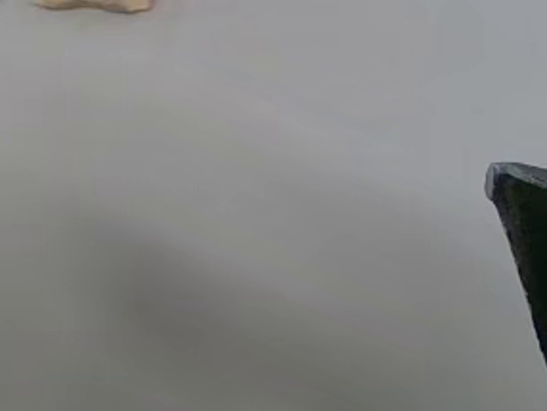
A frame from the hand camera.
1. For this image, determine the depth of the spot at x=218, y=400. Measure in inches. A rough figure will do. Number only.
5
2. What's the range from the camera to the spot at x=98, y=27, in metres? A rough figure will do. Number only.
0.20
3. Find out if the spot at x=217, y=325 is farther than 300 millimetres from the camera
no
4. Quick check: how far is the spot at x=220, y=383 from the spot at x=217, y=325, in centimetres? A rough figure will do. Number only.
1
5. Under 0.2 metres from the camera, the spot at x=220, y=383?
yes
